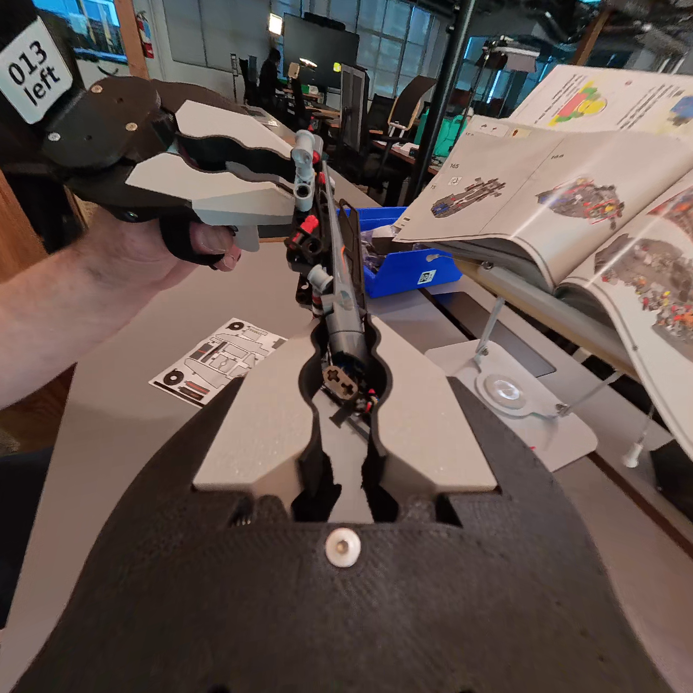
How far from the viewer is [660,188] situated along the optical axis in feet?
0.94

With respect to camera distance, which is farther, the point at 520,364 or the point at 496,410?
the point at 520,364

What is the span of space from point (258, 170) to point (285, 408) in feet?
0.51

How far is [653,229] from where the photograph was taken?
256 mm

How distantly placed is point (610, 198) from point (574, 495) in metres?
0.32

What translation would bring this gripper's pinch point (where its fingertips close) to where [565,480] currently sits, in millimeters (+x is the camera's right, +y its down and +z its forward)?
(263, 176, 199)

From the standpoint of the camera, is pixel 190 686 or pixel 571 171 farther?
pixel 571 171

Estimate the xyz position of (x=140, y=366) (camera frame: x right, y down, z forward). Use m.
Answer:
(-0.265, 0.025, 0.374)

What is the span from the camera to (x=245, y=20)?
4918mm

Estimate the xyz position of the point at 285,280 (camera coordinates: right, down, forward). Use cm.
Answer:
(-12.1, -13.1, 57.9)

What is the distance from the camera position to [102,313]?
0.803ft

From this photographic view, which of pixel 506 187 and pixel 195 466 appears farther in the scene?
pixel 506 187

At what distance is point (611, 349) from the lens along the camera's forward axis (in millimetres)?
274

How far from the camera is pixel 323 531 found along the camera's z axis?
0.05 metres

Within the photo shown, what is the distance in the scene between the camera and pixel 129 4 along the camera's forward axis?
3.08 metres

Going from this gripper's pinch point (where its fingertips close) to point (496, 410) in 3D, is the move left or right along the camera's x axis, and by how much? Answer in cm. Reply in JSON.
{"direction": "right", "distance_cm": 21.1}

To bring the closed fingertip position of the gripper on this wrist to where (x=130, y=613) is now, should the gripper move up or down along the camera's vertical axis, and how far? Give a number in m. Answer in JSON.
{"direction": "down", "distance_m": 0.054}

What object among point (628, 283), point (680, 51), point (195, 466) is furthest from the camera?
point (680, 51)

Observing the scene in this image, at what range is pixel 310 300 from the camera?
0.13m

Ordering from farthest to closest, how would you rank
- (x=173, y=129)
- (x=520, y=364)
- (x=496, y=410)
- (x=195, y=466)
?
1. (x=520, y=364)
2. (x=496, y=410)
3. (x=173, y=129)
4. (x=195, y=466)

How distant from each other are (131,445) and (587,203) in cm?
51.5

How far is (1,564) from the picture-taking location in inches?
10.03

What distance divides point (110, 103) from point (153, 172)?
0.190 ft

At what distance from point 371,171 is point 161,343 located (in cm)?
255.5

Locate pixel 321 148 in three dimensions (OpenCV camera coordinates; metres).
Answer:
(-0.011, -0.090, 0.131)

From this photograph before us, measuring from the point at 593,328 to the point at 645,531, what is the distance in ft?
0.80

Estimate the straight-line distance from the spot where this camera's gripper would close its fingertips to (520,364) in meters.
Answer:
0.46
